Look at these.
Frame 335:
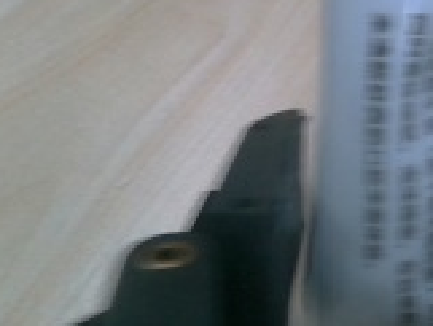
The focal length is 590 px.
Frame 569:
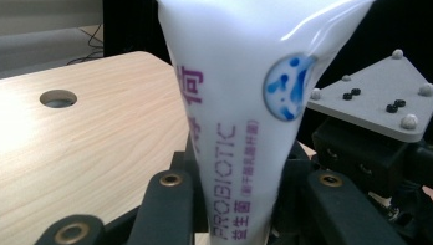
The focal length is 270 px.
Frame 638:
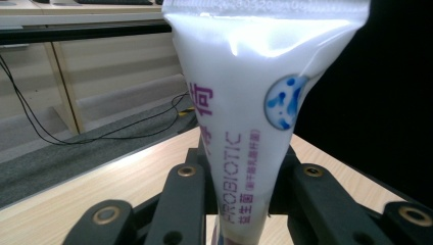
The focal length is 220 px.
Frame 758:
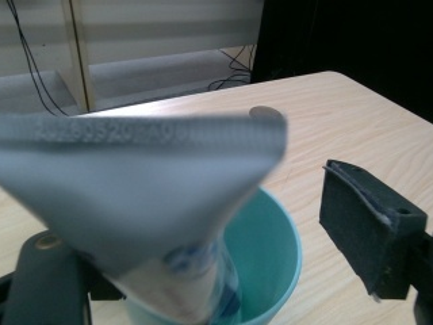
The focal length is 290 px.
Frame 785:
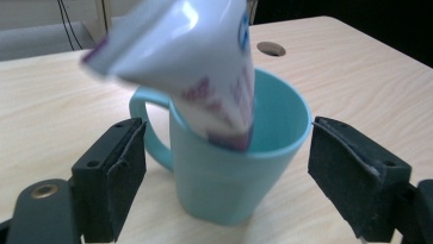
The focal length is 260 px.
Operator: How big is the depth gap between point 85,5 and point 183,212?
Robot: 937 millimeters
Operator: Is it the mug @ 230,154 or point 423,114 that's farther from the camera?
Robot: point 423,114
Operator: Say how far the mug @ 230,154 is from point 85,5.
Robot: 1308 millimeters
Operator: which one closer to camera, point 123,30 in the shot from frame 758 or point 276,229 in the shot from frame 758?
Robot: point 276,229 in the shot from frame 758
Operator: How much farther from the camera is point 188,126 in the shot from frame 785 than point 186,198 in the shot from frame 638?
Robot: 73 millimeters
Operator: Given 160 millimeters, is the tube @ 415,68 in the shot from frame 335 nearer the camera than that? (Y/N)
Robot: Y
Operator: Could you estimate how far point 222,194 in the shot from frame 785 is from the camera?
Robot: 163 millimeters
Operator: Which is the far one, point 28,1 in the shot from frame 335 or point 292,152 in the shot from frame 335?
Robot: point 28,1 in the shot from frame 335
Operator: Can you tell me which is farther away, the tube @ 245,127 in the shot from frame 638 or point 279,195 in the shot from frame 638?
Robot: point 279,195 in the shot from frame 638
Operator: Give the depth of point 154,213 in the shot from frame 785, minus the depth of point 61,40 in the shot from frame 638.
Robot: -562 millimeters
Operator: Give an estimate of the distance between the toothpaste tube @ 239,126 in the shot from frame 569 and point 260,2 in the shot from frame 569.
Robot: 27 millimeters
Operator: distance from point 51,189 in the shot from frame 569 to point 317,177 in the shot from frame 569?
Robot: 294 millimeters
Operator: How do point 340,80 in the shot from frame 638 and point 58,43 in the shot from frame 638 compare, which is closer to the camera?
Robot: point 340,80 in the shot from frame 638
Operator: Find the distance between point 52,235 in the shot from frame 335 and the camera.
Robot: 177 millimeters
